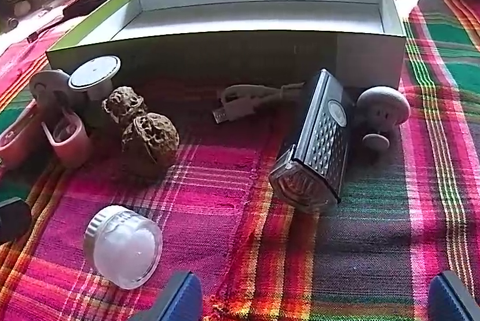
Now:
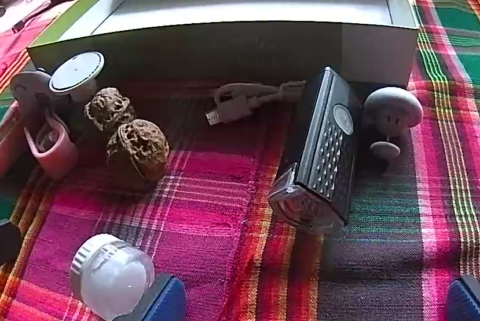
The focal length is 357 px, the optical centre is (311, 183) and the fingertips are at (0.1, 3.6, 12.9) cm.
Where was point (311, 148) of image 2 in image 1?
[307, 133]
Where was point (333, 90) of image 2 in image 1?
[328, 88]
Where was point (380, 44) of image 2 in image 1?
[372, 52]
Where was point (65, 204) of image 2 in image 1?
[78, 190]
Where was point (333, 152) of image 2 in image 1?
[327, 138]
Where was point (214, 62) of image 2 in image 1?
[221, 68]
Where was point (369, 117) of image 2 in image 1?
[361, 115]
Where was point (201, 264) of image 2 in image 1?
[206, 238]
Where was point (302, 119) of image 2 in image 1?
[300, 114]
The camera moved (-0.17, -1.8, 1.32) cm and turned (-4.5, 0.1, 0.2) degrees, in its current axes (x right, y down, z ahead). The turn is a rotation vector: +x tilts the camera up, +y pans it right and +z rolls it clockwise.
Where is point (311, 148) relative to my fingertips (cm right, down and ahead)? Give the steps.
Match in image 1: (307, 133)
Lens distortion: small
Without the rotation = (307, 133) rotated by (4.5, -0.1, -0.2) degrees = (306, 104)
Shift in y = 104 - 148 = -44 px
Pixels from centre = 104 - 183 = -79 px
Depth = (focal length × move down - pixels from centre × move ahead) / shift = (357 × (-1.8) - (-79) × 1.32) / (-44) = (-642.6 - (-104.28)) / (-44) = -538.32 / (-44) = 12.2 cm
Right of the camera = (x - centre x) × depth / focal length = (311 - 311) × 12.2 / 357 = 0.0 cm
Down from the camera = (y - centre y) × depth / focal length = (148 - 183) × 12.2 / 357 = -1.2 cm
Offset = (right, down, depth) - fingertips = (0.0, -1.2, 12.2) - (0.1, 3.6, 12.9) = (-0.1, -4.8, -0.7) cm
Is that point where the fingertips would close? no
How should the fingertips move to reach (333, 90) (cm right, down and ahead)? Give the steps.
Match in image 1: (328, 88)
Lens distortion: small
Without the rotation = (328, 88) rotated by (4.5, -0.1, -0.2) degrees = (327, 57)
Shift in y = 57 - 90 = -33 px
Pixels from centre = 57 - 183 = -126 px
Depth = (focal length × move down - pixels from centre × move ahead) / shift = (357 × (-1.8) - (-126) × 1.32) / (-33) = (-642.6 - (-166.32)) / (-33) = -476.28 / (-33) = 14.4 cm
Right of the camera = (x - centre x) × depth / focal length = (333 - 311) × 14.4 / 357 = 0.9 cm
Down from the camera = (y - centre y) × depth / focal length = (90 - 183) × 14.4 / 357 = -3.8 cm
Offset = (right, down, depth) - fingertips = (0.9, -3.8, 14.4) - (0.1, 3.6, 12.9) = (0.8, -7.4, 1.5) cm
Is that point where the fingertips would close? no
